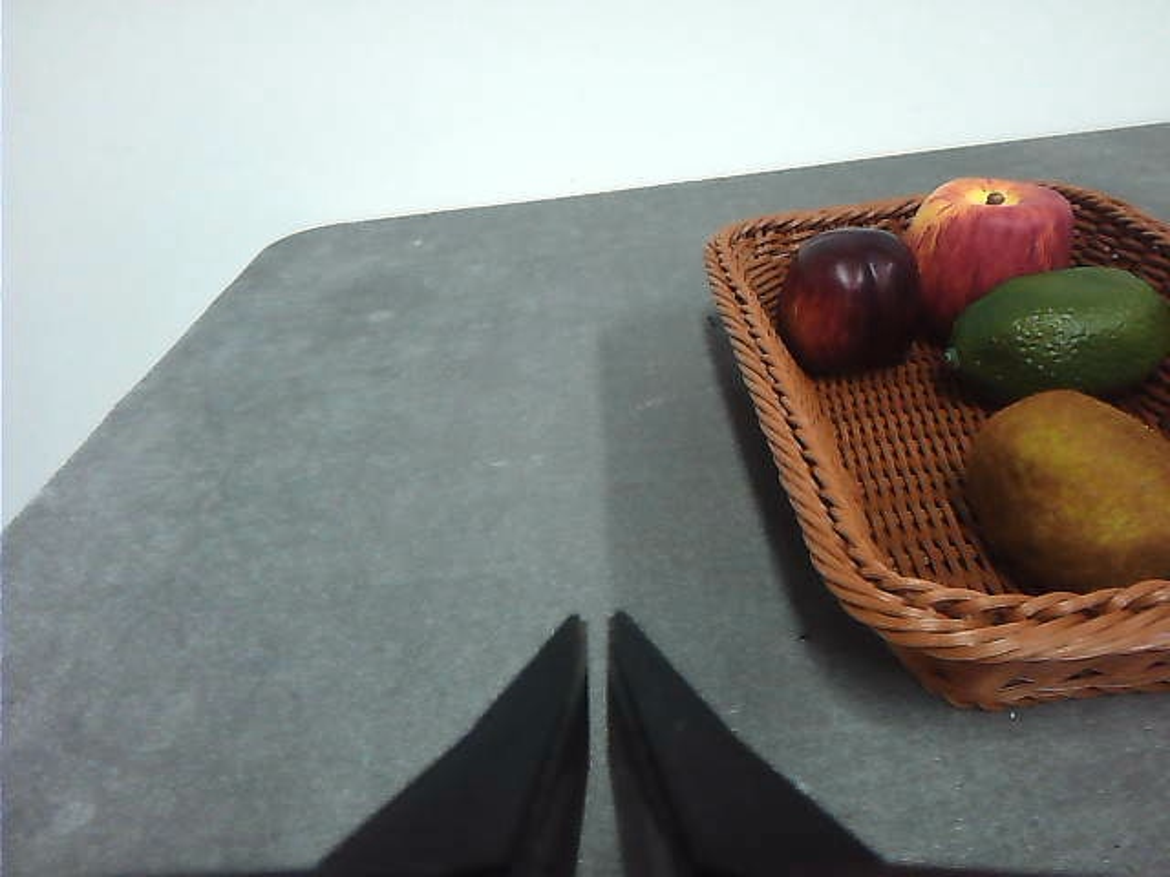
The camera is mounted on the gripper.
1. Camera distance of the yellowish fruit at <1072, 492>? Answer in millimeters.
242
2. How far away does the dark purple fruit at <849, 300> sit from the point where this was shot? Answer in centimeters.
35.5
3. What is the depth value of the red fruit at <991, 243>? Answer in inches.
13.9
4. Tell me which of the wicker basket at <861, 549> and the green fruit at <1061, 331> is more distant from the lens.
green fruit
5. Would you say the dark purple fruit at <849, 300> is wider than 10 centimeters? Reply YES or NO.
NO
